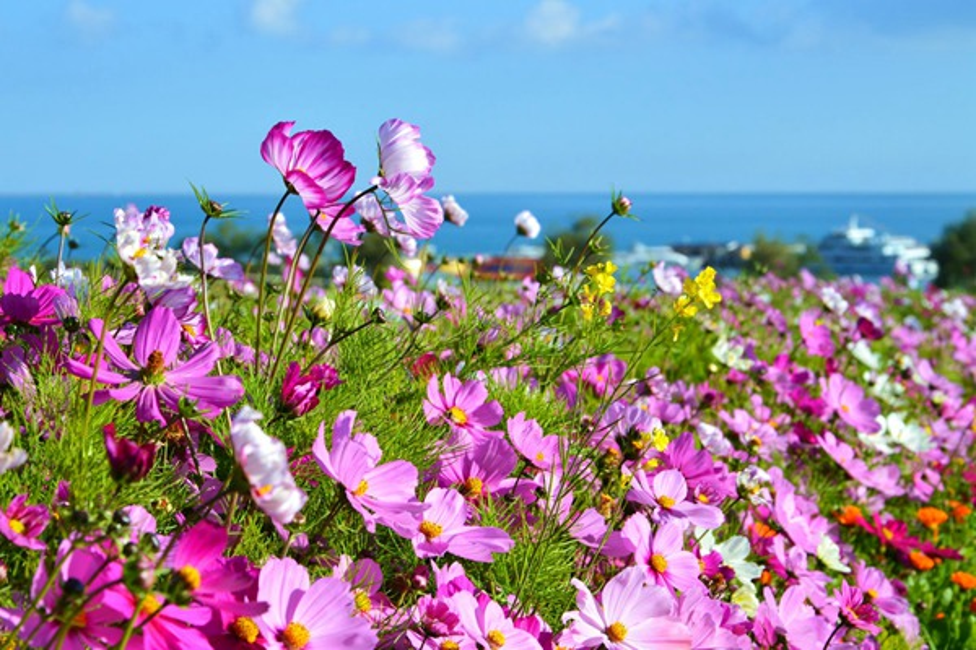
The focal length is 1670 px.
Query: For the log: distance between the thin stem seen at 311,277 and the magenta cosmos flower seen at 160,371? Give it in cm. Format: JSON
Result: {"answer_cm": 10.3}
